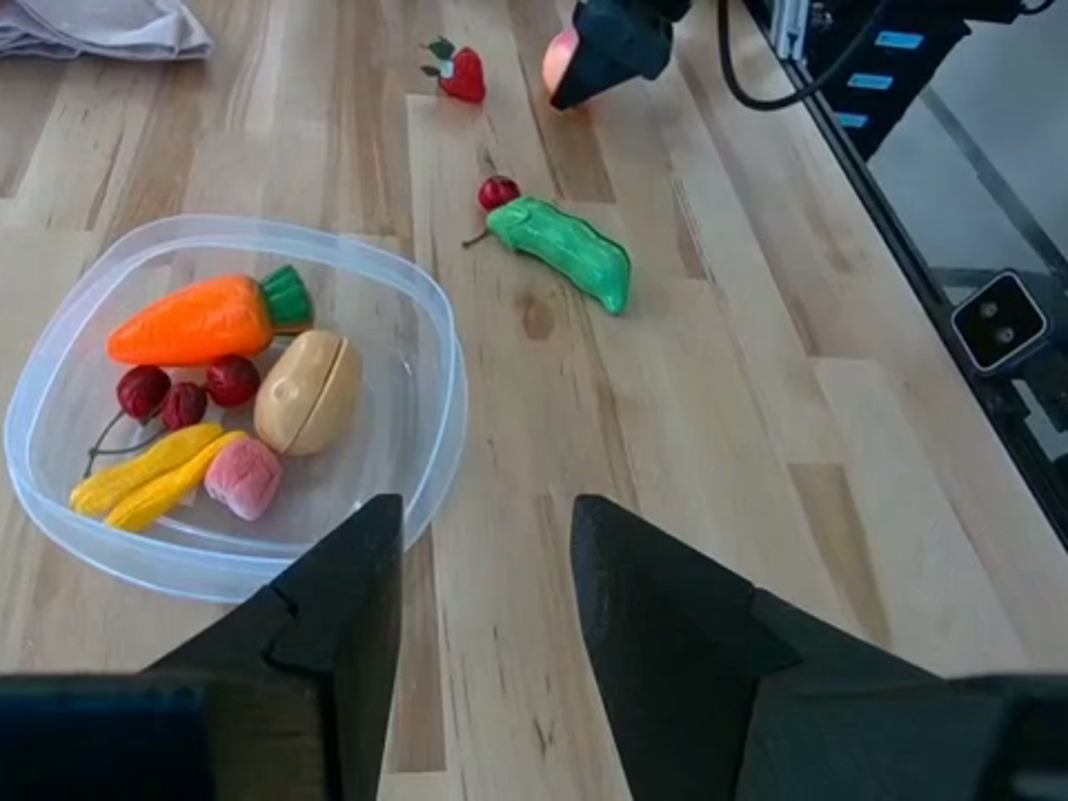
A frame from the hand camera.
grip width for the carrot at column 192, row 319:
3.7 cm
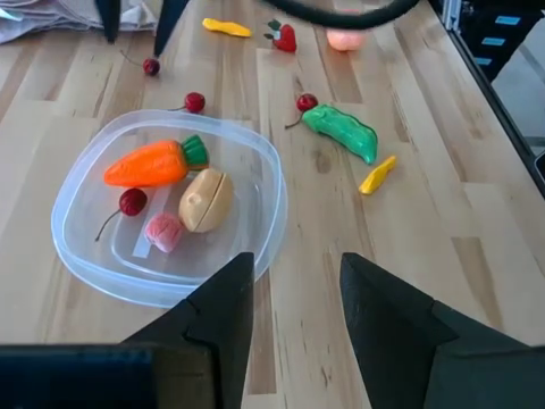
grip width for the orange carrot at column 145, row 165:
3.6 cm
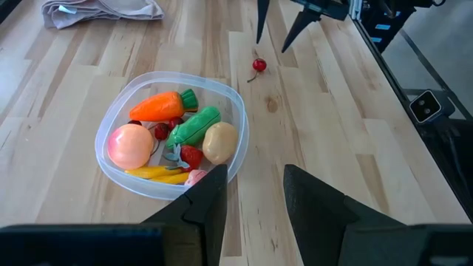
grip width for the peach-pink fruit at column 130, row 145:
5.3 cm
